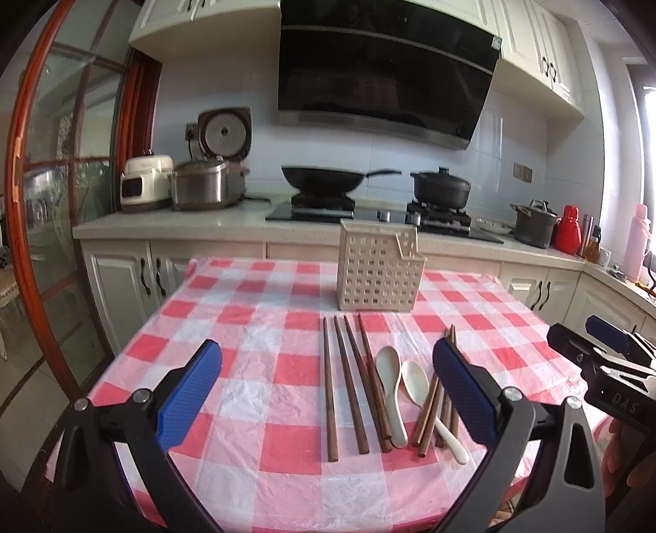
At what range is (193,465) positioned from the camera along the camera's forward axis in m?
0.15

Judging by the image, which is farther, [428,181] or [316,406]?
[428,181]

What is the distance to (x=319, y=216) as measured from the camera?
0.81 metres

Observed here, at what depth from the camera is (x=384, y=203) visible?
119.0 cm

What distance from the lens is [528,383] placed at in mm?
264

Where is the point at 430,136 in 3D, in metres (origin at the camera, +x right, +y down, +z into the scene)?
(0.478, -0.610, 1.015)

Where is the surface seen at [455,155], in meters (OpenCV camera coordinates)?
(0.669, -0.585, 1.135)

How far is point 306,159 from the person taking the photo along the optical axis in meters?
1.13

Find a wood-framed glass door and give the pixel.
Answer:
(60,205)

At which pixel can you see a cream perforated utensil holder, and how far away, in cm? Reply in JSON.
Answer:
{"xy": [381, 271], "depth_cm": 42.9}

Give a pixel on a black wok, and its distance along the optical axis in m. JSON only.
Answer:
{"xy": [325, 180], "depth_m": 0.796}

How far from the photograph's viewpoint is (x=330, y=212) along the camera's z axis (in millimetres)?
836

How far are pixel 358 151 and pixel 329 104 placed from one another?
0.928ft

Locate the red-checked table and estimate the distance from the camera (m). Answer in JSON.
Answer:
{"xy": [246, 312], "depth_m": 0.420}

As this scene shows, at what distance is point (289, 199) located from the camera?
1.15 meters

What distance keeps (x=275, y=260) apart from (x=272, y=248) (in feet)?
0.11

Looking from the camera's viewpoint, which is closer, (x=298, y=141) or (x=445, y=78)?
(x=445, y=78)

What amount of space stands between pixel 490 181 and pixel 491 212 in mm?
181

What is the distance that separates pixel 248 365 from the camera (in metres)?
0.30

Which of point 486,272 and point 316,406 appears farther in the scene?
point 486,272

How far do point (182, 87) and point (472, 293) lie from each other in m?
1.56
